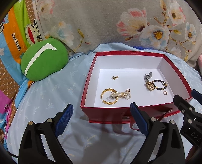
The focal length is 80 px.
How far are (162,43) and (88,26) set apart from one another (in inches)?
18.75

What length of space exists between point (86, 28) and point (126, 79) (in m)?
0.357

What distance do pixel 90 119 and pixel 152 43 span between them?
52.6 cm

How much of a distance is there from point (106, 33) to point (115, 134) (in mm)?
476

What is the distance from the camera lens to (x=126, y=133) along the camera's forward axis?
6.33 inches

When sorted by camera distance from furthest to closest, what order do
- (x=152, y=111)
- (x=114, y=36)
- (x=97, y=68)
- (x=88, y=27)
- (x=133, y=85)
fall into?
(x=114, y=36) > (x=88, y=27) > (x=97, y=68) > (x=133, y=85) > (x=152, y=111)

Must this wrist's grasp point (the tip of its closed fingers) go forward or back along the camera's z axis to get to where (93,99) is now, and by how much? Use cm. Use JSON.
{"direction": "forward", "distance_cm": 10.3}

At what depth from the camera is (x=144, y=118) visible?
0.222 ft

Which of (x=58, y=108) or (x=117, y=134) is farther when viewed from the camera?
(x=58, y=108)

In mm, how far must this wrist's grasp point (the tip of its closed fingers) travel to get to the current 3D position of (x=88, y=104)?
70

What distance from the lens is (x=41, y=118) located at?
20.2 centimetres

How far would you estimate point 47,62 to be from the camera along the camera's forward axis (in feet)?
1.225

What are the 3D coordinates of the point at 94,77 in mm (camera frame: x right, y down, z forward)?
(-23, -15, 262)

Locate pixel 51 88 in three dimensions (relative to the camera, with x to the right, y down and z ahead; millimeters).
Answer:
(-235, 30, 316)

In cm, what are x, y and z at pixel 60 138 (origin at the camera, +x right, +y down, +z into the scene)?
(-11.8, 16.5, 15.7)

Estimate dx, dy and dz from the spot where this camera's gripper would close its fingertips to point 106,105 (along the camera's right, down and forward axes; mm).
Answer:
(18, 39, 102)

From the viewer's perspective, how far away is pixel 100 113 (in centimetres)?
15.3

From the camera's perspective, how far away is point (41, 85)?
1.133 feet

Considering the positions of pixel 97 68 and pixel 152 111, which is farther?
pixel 97 68

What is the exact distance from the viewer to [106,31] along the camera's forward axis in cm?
38.0

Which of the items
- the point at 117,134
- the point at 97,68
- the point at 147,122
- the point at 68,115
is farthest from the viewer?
the point at 97,68

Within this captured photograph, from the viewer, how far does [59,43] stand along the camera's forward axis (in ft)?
1.421

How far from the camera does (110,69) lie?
35.9 centimetres

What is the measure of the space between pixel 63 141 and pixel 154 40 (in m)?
0.641

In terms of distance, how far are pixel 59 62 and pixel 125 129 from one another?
476mm

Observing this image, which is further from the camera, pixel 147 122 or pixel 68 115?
pixel 68 115

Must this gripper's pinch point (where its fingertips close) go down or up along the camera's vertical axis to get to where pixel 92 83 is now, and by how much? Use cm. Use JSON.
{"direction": "up", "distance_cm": 2.9}
